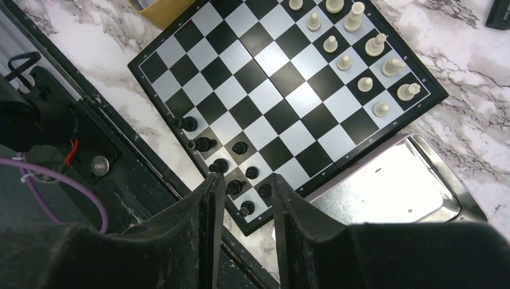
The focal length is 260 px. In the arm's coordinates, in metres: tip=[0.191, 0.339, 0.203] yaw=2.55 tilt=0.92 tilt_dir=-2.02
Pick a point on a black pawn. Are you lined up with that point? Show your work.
Black pawn: pixel (252, 171)
Where the gripper would land if lowered straight down: (279, 166)
Offset right in the image ≈ -0.033 m
Offset up in the image ≈ -0.006 m
Image right, in the arm's axes = (cos(yaw), sin(yaw)) = (cos(2.55), sin(2.55)) = (-0.830, 0.558)
Image up, in the arm's axes = (-sin(yaw), cos(yaw)) = (-0.558, -0.830)
Move = offset right × image right + offset up × image up = -0.033 × (-0.830, 0.558) + (-0.006) × (-0.558, -0.830) = (0.031, -0.013) m
New position = tip + move = (0.191, 0.339) + (0.031, -0.013) = (0.222, 0.326) m
Distance to move = √(0.031² + (-0.013)²) = 0.034 m
Lined up (within 0.02 m)? 0.034 ≥ 0.02, so no
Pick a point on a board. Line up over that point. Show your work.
Board: pixel (236, 69)
Where the gripper would land if lowered straight down: (279, 166)
Offset right in the image ≈ -0.050 m
Offset up in the image ≈ 0.119 m
Image right, in the arm's axes = (cos(yaw), sin(yaw)) = (cos(2.55), sin(2.55)) = (-0.830, 0.558)
Image up, in the arm's axes = (-sin(yaw), cos(yaw)) = (-0.558, -0.830)
Move = offset right × image right + offset up × image up = -0.050 × (-0.830, 0.558) + 0.119 × (-0.558, -0.830) = (-0.025, -0.127) m
New position = tip + move = (0.191, 0.339) + (-0.025, -0.127) = (0.166, 0.212) m
Distance to move = √((-0.025)² + (-0.127)²) = 0.129 m
Lined up before the move (within 0.02 m)? 0.129 ≥ 0.02, so no
